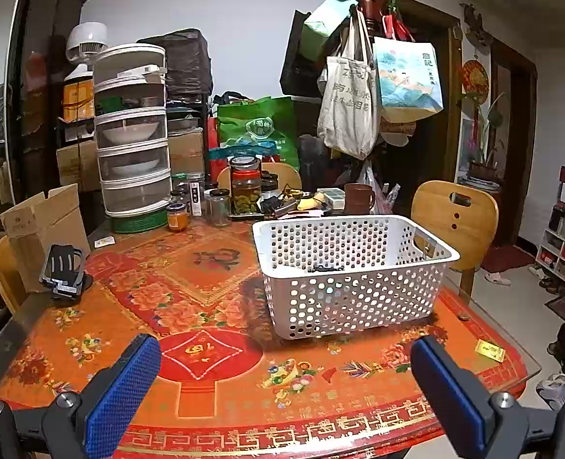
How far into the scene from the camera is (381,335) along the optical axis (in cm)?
43.4

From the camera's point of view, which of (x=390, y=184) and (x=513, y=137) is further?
(x=513, y=137)

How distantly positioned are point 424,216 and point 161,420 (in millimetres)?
1229

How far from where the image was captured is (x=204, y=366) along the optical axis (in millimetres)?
379

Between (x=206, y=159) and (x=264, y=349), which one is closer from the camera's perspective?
(x=264, y=349)

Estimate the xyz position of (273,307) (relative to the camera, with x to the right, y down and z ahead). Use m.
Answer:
(-0.012, 0.107, 0.398)

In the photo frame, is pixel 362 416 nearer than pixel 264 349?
Yes

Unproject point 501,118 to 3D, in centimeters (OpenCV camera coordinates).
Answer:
(201.8, -107.2, 206.5)

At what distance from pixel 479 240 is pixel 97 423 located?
49.37 inches

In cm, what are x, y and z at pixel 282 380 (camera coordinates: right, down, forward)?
(0.0, 20.0, 35.8)

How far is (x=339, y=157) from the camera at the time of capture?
1445 millimetres

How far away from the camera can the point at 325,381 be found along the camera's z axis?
35.4 centimetres

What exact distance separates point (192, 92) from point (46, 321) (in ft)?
3.778

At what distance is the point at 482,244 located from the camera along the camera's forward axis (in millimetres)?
980

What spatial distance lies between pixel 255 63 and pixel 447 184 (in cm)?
127.1

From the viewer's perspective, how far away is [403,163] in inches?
51.21

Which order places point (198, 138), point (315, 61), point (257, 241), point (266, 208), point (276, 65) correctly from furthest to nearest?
point (276, 65) > point (198, 138) > point (315, 61) > point (266, 208) > point (257, 241)

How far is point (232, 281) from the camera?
0.600m

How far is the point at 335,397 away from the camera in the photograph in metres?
0.327

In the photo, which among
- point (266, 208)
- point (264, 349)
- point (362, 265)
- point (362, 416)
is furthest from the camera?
point (266, 208)

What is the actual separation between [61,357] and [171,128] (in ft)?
3.589

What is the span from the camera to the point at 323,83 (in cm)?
110.7

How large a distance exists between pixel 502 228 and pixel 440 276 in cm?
329.1
